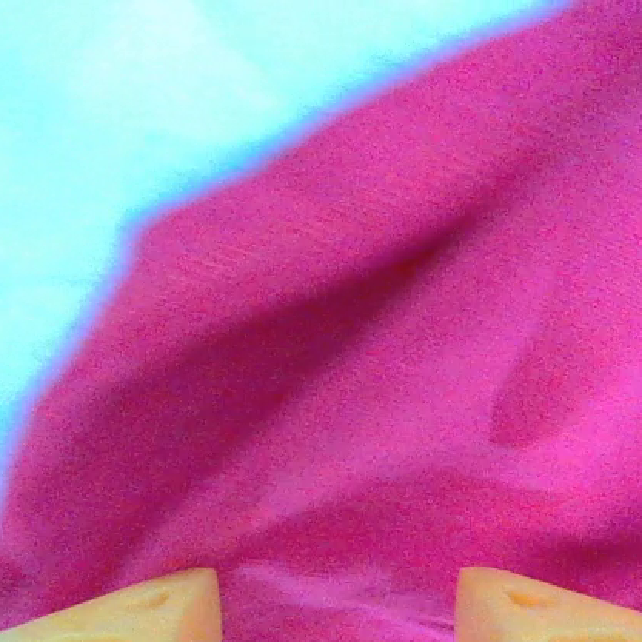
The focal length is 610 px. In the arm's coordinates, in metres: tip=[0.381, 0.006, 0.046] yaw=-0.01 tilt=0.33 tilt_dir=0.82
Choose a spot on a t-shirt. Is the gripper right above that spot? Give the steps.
T-shirt: at (465, 308)
Where the gripper would land: (310, 532)
Error right in the picture ≈ 0.029 m
Error up in the picture ≈ 0.041 m
Picture right, in the arm's axes = (cos(yaw), sin(yaw)) = (cos(-0.01), sin(-0.01)) = (1.000, -0.010)
Picture up, in the arm's axes = (-sin(yaw), cos(yaw)) = (0.010, 1.000)
Move = error right × picture right + error up × picture up = 0.029 × (1.000, -0.010) + 0.041 × (0.010, 1.000) = (0.029, 0.041) m
New position = tip + move = (0.381, 0.006) + (0.029, 0.041) = (0.410, 0.047) m
Distance to move = √(0.029² + 0.041²) = 0.050 m
Lined up (within 0.02 m)? 0.050 ≥ 0.02, so no
